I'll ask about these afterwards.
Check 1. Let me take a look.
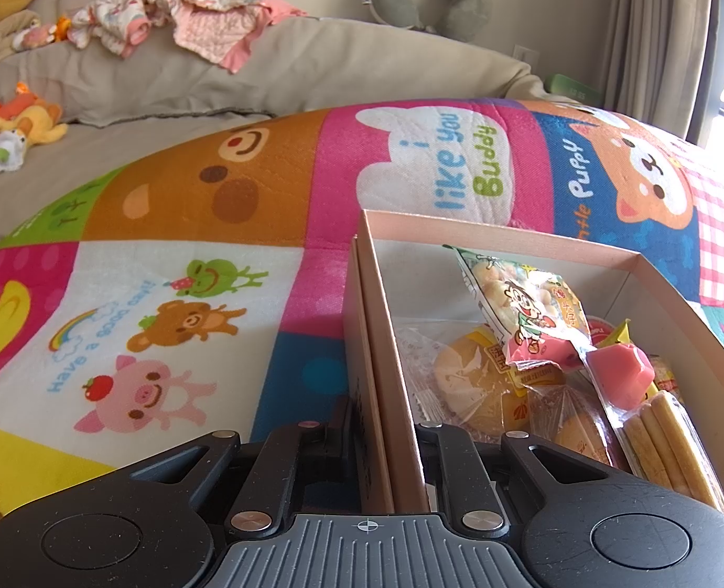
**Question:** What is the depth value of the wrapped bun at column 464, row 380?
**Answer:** 153 mm

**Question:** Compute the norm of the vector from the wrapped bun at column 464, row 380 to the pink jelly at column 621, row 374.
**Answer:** 66 mm

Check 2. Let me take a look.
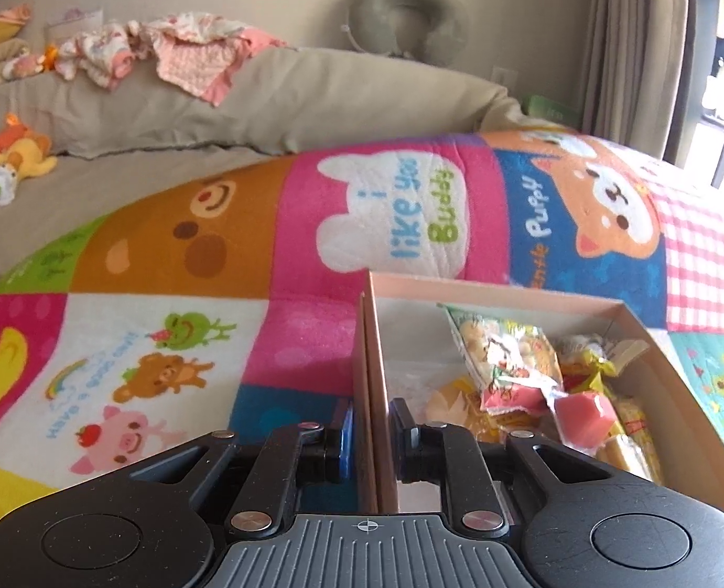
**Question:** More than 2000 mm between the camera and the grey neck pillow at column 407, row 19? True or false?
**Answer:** false

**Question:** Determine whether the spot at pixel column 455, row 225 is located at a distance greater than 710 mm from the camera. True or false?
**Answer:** false

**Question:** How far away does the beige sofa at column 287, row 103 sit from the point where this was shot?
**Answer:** 853 mm

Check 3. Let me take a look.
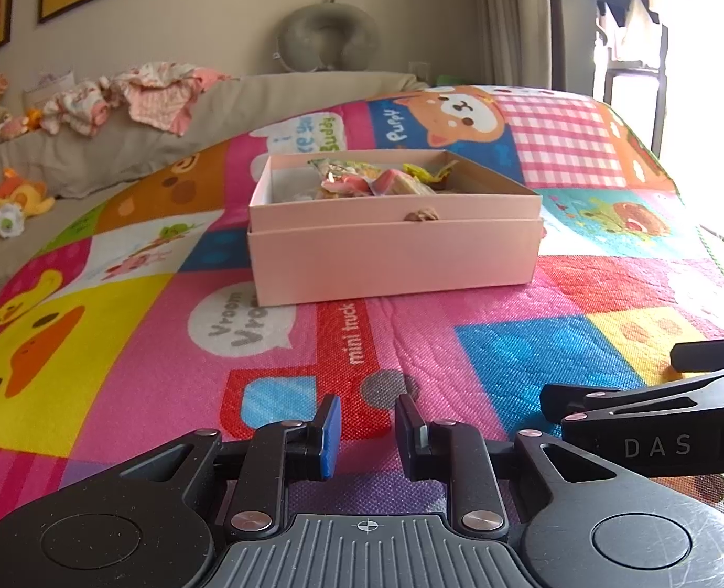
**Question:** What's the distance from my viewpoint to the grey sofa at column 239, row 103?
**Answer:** 1023 mm

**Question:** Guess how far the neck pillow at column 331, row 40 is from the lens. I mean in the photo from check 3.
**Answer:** 1100 mm

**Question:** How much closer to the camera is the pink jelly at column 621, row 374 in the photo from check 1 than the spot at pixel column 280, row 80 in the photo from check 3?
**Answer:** 906 mm

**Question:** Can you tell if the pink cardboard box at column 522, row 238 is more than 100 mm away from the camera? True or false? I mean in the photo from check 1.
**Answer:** true

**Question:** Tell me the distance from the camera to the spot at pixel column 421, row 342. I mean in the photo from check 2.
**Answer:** 221 mm

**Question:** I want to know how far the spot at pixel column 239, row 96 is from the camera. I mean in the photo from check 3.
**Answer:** 1019 mm

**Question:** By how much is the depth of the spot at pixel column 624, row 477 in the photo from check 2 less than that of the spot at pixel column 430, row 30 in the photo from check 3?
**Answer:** 1059 mm

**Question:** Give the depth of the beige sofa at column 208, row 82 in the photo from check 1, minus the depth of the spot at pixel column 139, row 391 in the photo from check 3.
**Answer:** 646 mm

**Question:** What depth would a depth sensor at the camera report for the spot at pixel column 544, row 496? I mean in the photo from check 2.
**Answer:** 64 mm

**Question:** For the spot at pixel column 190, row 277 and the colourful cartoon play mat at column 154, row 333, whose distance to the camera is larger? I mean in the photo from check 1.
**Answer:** the spot at pixel column 190, row 277

